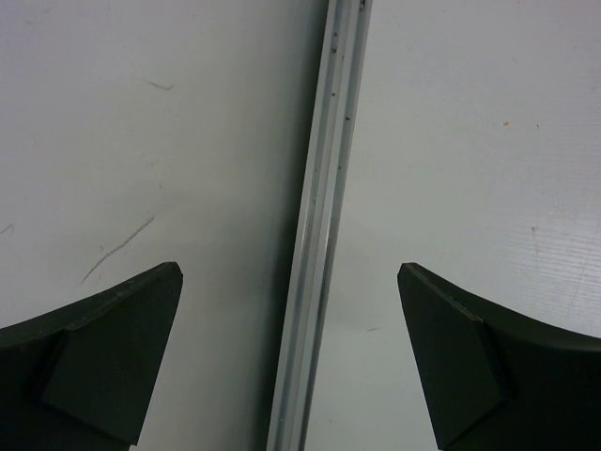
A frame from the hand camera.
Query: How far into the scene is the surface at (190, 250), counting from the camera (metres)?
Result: Approximately 0.350 metres.
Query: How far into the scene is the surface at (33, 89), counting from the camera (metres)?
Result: Approximately 0.213 metres.
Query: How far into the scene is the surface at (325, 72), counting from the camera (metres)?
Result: Approximately 0.456 metres.
